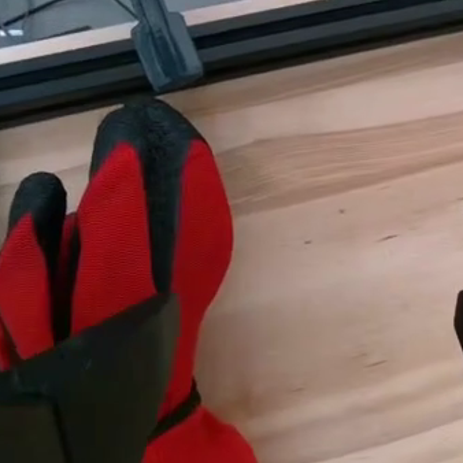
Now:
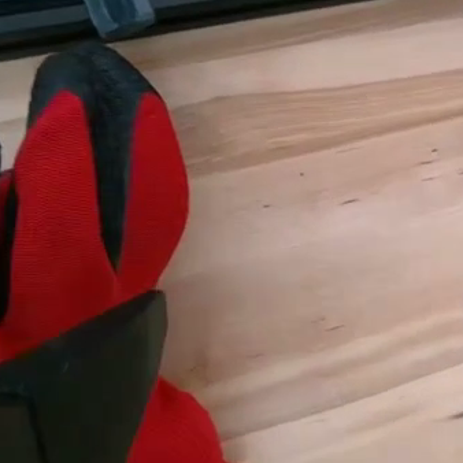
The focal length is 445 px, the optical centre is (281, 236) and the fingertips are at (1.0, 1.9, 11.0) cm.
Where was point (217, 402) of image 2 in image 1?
[259, 435]
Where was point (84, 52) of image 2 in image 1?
[140, 106]
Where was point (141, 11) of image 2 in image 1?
[191, 66]
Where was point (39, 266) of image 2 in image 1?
[97, 300]
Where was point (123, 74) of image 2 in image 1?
[174, 124]
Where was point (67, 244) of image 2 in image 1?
[122, 280]
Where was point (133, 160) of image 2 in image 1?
[182, 202]
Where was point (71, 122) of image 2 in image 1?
[127, 170]
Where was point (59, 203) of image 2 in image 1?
[116, 242]
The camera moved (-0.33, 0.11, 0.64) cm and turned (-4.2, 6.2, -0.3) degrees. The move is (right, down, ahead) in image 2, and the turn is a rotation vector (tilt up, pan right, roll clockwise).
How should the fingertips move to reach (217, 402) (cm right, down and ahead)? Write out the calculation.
In image 1: (259, 435)
Lens distortion: small
Without the rotation = (259, 435) rotated by (4.2, -6.2, 0.3) degrees = (211, 399)
Shift in x = 211 - 217 = -6 px, too small to triangulate
Estimated depth ~ 18.6 cm
Right of the camera = (x - centre x) * depth / focal length = (217 - 281) * 18.6 / 445 = -2.7 cm
Down from the camera = (y - centre y) * depth / focal length = (402 - 236) * 18.6 / 445 = 6.9 cm
Offset = (right, down, depth) - fingertips = (-2.7, 6.9, 18.6) - (1.0, 1.9, 11.0) = (-3.7, 5.0, 7.6) cm
Between the fingers? no
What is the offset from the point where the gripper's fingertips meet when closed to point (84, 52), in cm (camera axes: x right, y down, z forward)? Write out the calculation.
In image 1: (140, 106)
Lens distortion: small, but the shift is too small to rely on once the turn is undone
Estimated depth ~ 14.6 cm
Right of the camera = (x - centre x) * depth / focal length = (84 - 281) * 14.6 / 445 = -6.5 cm
Down from the camera = (y - centre y) * depth / focal length = (52 - 236) * 14.6 / 445 = -6.0 cm
Offset = (right, down, depth) - fingertips = (-6.5, -6.0, 14.6) - (1.0, 1.9, 11.0) = (-7.5, -7.9, 3.6) cm
Between the fingers? no
